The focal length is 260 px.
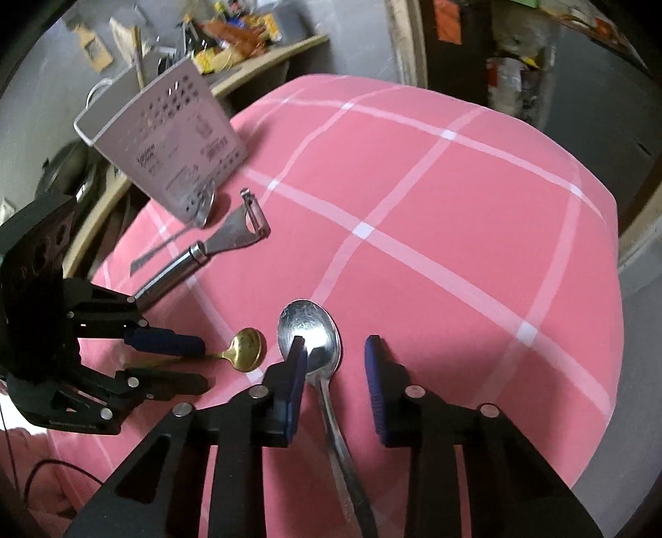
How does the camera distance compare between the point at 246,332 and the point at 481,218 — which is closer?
the point at 481,218

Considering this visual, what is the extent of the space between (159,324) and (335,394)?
0.16 metres

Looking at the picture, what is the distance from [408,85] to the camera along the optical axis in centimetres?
48.9

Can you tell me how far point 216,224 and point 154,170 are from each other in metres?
0.08

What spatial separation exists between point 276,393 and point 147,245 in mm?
251

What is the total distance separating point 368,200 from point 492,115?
149mm

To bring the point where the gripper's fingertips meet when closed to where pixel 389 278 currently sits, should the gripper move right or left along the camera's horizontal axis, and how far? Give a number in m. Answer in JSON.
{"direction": "right", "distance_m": 0.027}

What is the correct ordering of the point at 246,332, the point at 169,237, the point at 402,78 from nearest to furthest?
the point at 246,332
the point at 169,237
the point at 402,78

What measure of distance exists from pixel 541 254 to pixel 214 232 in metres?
0.23

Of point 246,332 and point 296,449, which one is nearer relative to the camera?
point 296,449

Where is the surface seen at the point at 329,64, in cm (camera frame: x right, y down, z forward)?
(-0.8, -62.7, 54.8)

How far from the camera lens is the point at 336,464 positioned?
9.5 cm

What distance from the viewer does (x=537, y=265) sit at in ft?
0.32

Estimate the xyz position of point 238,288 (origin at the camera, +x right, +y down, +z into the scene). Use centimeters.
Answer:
(-6.3, 0.6, 16.3)

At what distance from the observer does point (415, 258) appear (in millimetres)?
124

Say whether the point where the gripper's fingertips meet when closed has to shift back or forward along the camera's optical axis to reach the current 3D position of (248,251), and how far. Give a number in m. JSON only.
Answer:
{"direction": "forward", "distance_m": 0.045}

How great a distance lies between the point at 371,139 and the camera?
17.0 centimetres

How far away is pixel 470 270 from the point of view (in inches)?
4.36

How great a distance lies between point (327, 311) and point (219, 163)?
18.5 centimetres

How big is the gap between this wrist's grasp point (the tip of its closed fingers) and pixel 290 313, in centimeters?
3.2

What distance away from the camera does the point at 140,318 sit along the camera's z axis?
5.48 inches

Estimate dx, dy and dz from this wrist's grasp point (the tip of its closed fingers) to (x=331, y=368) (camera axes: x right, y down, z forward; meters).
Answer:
(-0.002, 0.006, -0.012)

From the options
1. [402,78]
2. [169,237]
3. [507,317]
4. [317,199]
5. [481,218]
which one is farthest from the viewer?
[402,78]

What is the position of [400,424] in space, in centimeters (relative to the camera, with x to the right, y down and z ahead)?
(2.1, 4.6, 6.8)

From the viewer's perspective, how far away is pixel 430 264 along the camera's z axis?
12.0cm

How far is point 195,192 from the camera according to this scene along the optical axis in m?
0.21

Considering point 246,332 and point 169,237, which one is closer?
point 246,332
